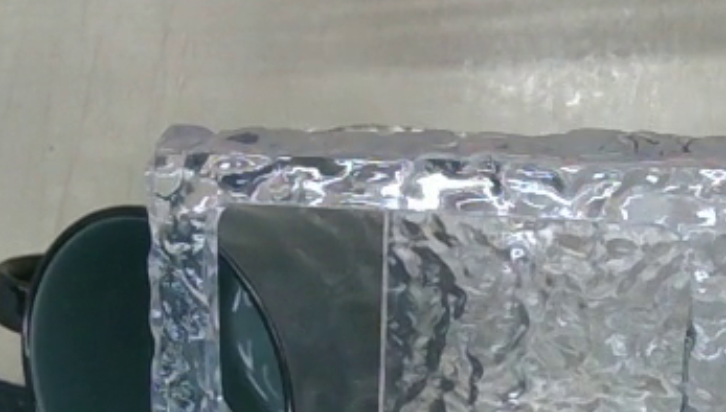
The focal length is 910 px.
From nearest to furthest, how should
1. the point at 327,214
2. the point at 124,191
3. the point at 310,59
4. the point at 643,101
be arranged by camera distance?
1. the point at 327,214
2. the point at 643,101
3. the point at 310,59
4. the point at 124,191

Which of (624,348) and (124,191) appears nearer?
(624,348)

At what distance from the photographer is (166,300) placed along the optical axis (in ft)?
0.474

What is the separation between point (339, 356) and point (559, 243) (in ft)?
0.121

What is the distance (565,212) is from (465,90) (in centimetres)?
16.2

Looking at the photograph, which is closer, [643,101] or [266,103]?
[643,101]

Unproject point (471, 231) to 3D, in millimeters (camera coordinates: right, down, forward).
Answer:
(15, 4, 123)

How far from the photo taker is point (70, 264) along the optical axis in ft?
0.797

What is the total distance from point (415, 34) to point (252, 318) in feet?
0.535

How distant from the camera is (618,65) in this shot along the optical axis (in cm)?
25.0

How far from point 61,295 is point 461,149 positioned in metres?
0.158

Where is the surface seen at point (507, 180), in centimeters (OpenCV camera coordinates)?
(1.9, -0.3, 12.0)

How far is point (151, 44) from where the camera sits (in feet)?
1.118

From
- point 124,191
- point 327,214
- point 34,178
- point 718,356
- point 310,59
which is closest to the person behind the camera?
point 718,356

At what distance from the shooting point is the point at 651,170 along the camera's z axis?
112 millimetres

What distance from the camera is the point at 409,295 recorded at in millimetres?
127

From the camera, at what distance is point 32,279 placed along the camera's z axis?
268mm

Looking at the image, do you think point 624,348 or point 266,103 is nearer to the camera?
point 624,348

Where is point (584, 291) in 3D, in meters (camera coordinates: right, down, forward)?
(0.029, 0.011, 0.117)

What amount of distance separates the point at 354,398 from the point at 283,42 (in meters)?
0.196

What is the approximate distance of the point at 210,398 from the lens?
0.142 meters

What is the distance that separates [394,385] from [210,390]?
0.031 m

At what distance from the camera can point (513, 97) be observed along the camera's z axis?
267 millimetres
